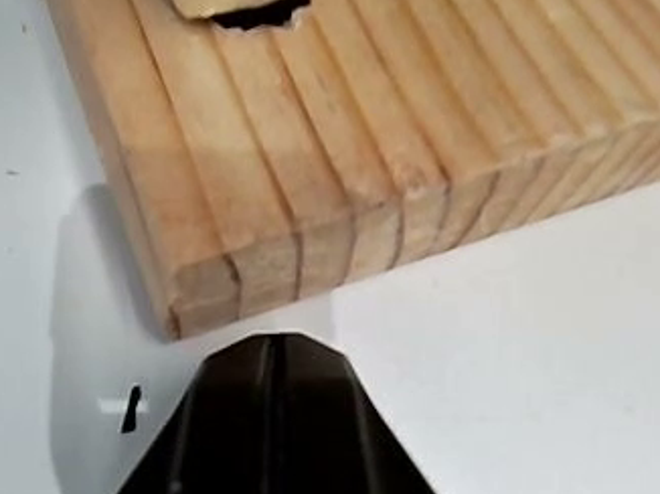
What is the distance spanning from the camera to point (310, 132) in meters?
0.10

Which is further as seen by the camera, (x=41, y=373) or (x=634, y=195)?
(x=634, y=195)

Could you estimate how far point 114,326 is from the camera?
99mm

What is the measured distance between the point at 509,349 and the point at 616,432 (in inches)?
0.89

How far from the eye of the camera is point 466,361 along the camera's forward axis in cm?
10.6

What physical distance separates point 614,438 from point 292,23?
0.290ft

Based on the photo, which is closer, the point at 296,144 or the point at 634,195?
the point at 296,144

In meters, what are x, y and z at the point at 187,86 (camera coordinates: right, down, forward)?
(-0.022, -0.025, 0.097)

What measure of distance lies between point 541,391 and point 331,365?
4.2cm

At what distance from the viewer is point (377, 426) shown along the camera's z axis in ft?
0.25

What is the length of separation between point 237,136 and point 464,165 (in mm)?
35

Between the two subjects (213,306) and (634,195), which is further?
(634,195)

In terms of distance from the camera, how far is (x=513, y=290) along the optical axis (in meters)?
0.11

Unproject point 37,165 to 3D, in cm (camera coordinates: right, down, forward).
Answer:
(-5.2, -1.5, 11.0)

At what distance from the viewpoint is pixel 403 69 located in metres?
0.10

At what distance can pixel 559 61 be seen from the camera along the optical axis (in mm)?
111

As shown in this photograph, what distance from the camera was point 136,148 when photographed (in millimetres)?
91

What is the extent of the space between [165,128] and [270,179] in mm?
18

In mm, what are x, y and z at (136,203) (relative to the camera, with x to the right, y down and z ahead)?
(-29, -6, 91)

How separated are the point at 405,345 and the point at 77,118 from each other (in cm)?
7.3

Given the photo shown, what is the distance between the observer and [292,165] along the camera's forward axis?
9.3 cm
